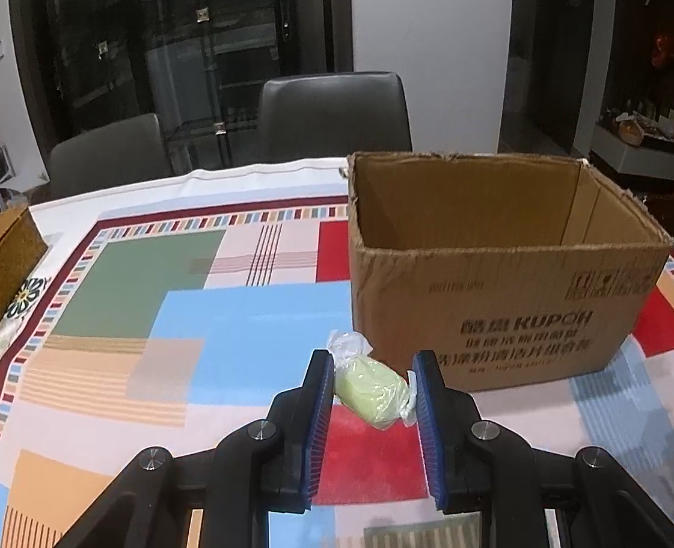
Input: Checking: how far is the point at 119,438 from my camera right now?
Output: Roughly 27.2 centimetres from the viewpoint.
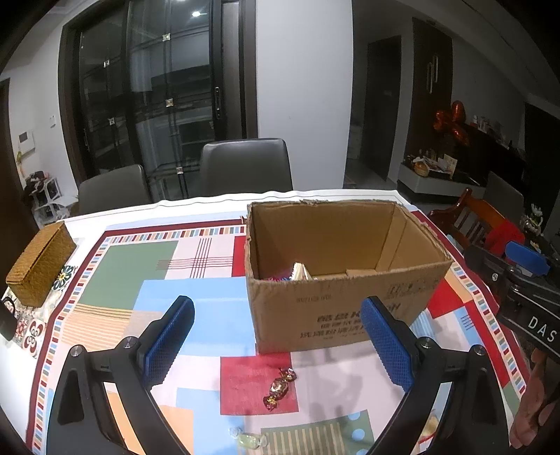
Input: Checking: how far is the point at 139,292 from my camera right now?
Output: Roughly 33.9 centimetres from the viewpoint.
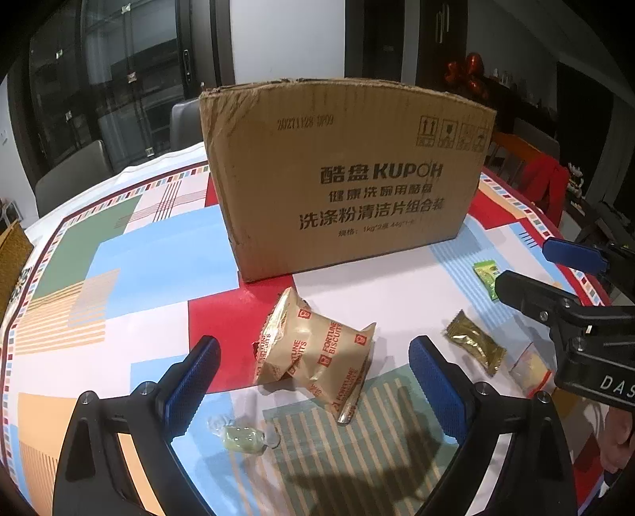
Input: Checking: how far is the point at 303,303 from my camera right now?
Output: Roughly 15.5 centimetres from the viewpoint.
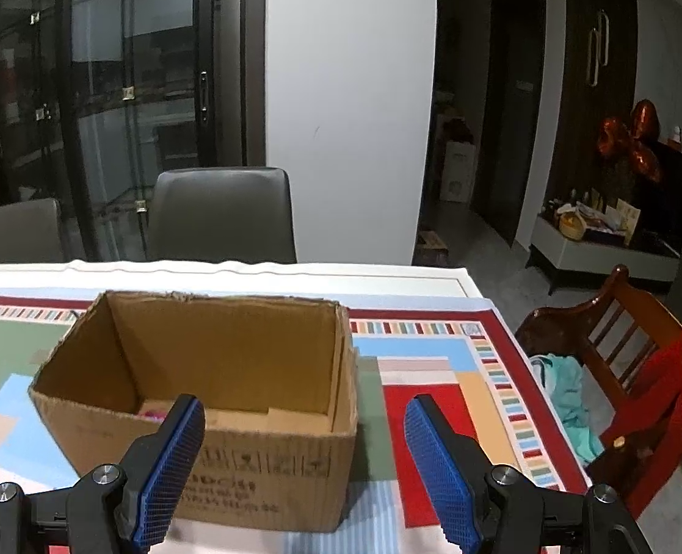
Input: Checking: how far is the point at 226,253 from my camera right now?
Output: Roughly 91.7 centimetres from the viewpoint.
